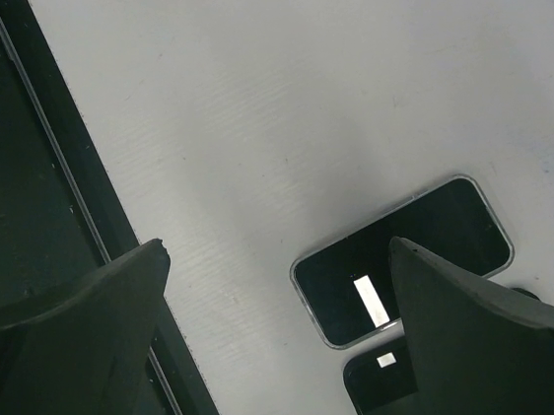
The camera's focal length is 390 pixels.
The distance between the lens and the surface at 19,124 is 315 mm.
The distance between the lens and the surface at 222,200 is 299 mm.
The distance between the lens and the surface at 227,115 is 299 mm.
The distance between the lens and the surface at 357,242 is 280 mm.
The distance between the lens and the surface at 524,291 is 273 mm.
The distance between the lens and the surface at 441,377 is 102 mm.
